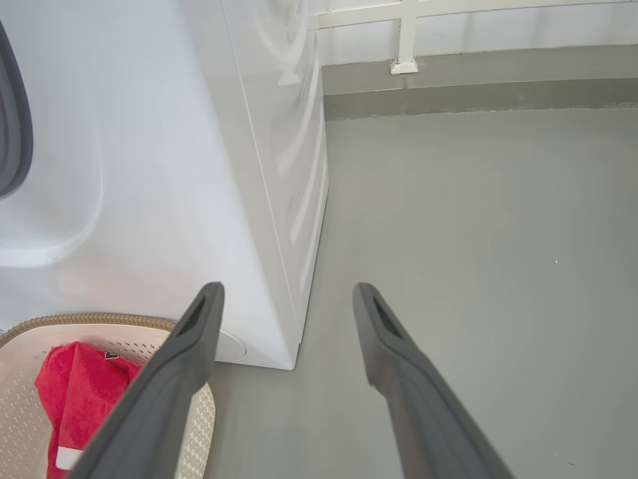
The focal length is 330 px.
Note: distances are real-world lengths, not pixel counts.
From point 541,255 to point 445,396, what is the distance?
0.564 meters

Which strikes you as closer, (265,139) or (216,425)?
(265,139)

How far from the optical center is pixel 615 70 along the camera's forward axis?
801 millimetres

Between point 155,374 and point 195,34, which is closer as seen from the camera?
point 155,374

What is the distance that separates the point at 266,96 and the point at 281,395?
1.147ft

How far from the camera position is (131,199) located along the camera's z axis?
22.0 cm

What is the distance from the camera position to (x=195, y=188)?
207 millimetres

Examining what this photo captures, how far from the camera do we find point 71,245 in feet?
0.908

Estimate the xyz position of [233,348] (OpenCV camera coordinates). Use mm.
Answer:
(-105, 135, 386)

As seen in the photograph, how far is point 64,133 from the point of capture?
7.95 inches

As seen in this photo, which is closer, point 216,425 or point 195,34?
point 195,34

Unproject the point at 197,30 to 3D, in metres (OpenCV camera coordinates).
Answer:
(-0.058, -0.100, 0.147)

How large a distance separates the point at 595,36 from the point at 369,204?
2.761 feet

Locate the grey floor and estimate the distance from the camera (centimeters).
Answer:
(483, 233), 57.8 centimeters

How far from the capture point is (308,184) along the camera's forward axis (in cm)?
44.6

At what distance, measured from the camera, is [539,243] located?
0.551 m

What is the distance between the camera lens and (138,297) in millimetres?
324

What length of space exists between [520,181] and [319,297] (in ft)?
1.476
